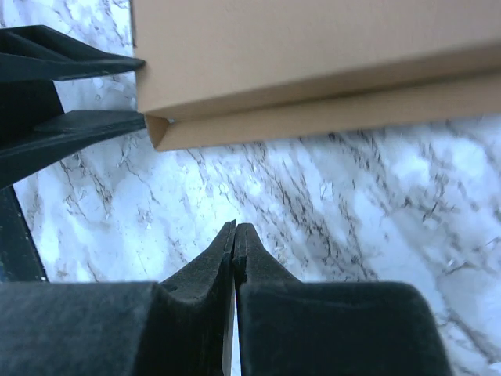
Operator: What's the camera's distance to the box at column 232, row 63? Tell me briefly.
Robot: 16.1 cm or so.
